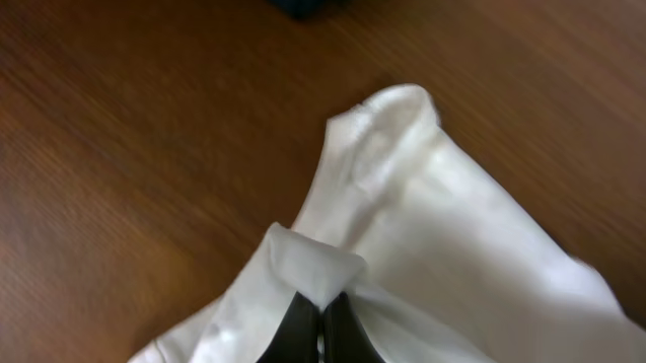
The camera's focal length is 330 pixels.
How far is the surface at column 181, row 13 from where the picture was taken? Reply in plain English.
The scene depth at the surface at column 181, row 13 is 0.220 m.
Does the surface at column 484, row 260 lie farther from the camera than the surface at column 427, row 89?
No
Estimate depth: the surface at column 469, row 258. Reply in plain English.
Seen from the camera, the surface at column 469, row 258 lies at a depth of 0.200 m.
